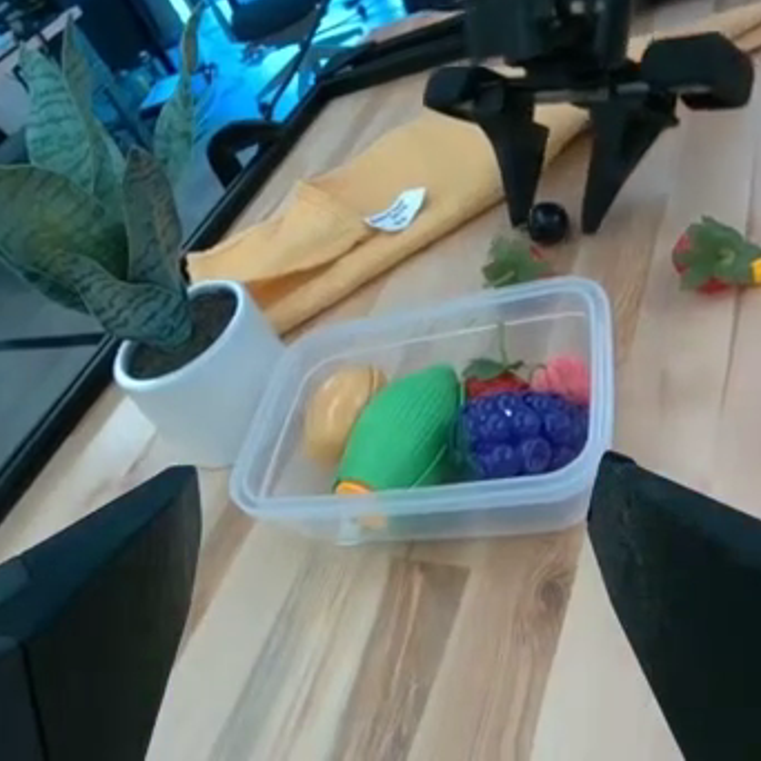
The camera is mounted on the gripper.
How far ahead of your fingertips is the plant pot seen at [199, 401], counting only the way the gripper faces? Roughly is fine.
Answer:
approx. 11 inches
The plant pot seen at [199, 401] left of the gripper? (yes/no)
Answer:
yes
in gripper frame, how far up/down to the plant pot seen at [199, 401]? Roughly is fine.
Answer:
down by 4 inches
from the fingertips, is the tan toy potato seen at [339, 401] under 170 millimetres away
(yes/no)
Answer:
no
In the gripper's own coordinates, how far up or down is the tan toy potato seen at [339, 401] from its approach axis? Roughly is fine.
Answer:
down by 3 inches
